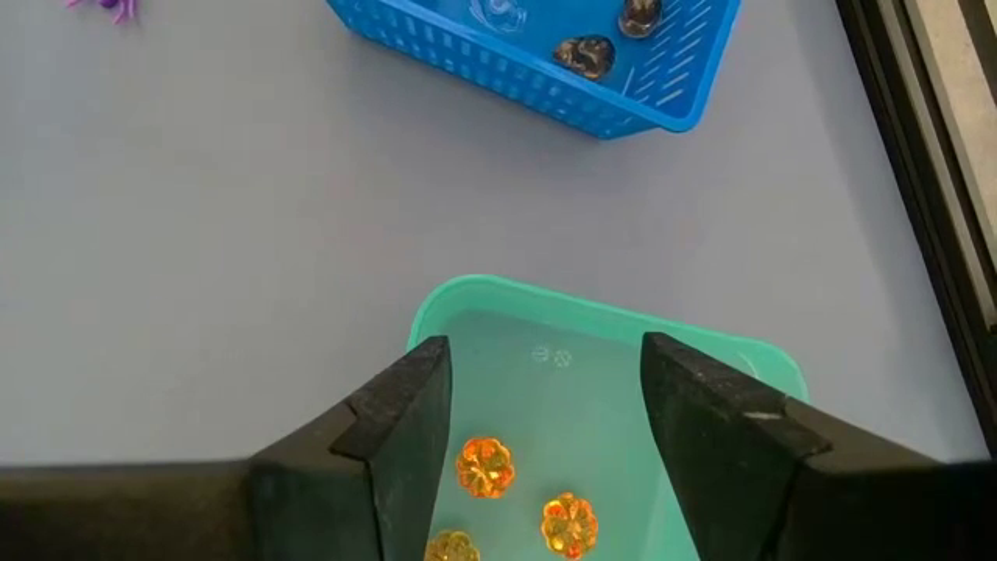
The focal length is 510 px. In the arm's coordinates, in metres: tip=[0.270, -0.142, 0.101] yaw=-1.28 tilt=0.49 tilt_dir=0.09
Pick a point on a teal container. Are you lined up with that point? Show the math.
Teal container: pixel (546, 345)
Spot straight below the gripper: (495, 357)
Offset right in the image: about 0.021 m
Offset up in the image: about 0.005 m
Image right, in the arm's axes = (cos(yaw), sin(yaw)) = (cos(-1.28), sin(-1.28)) = (0.287, -0.958)
Image up, in the arm's axes = (-sin(yaw), cos(yaw)) = (0.958, 0.287)
Move = offset right * image right + offset up * image up = 0.021 * (0.287, -0.958) + 0.005 * (0.958, 0.287) = (0.011, -0.019) m
Target = tip + move = (0.270, -0.142) + (0.011, -0.019) = (0.281, -0.161) m
Distance to move = sqrt(0.011^2 + (-0.019)^2) = 0.022 m
Lined up (within 0.02 m)? 0.022 >= 0.02, so no
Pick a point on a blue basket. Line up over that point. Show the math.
Blue basket: pixel (486, 39)
Spot straight below the gripper: (495, 357)
Offset right in the image: about -0.010 m
Offset up in the image: about 0.103 m
Image right, in the arm's axes = (cos(yaw), sin(yaw)) = (cos(-1.28), sin(-1.28)) = (0.287, -0.958)
Image up, in the arm's axes = (-sin(yaw), cos(yaw)) = (0.958, 0.287)
Move = offset right * image right + offset up * image up = -0.010 * (0.287, -0.958) + 0.103 * (0.958, 0.287) = (0.096, 0.039) m
Target = tip + move = (0.270, -0.142) + (0.096, 0.039) = (0.366, -0.103) m
Distance to move = sqrt(0.096^2 + 0.039^2) = 0.104 m
Lined up already (within 0.02 m)? 0.104 >= 0.02, so no
